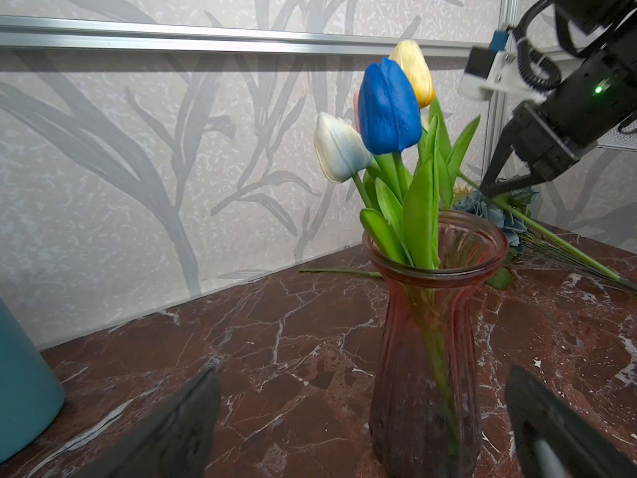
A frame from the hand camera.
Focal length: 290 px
fingertips to the blue tulip @ 387,102:
107 millimetres.
wrist-cam TCP alignment to the vase @ 425,421:
Right by 49 millimetres, down by 144 millimetres.
gripper advance to level with the vase @ 425,421:
71 millimetres.
